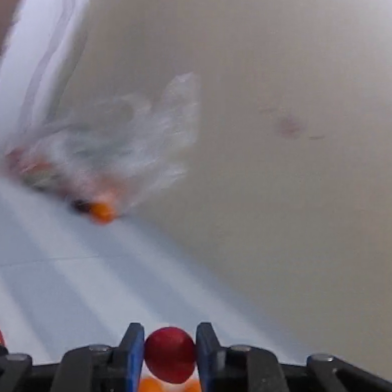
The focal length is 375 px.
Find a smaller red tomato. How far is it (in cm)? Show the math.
Pixel: (171, 354)
Endpoints: (170, 326), (170, 383)
Size in pixels = 383 - 326 = 57 px
Actual size ≈ 2.1 cm
Depth = focal length × actual size / size in pixels = 375 × 2.1 / 57 = 13.8 cm
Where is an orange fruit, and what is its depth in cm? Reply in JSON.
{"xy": [102, 211], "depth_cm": 50.3}
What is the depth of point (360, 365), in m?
0.380
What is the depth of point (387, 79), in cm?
35.1
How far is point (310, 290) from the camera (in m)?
0.425
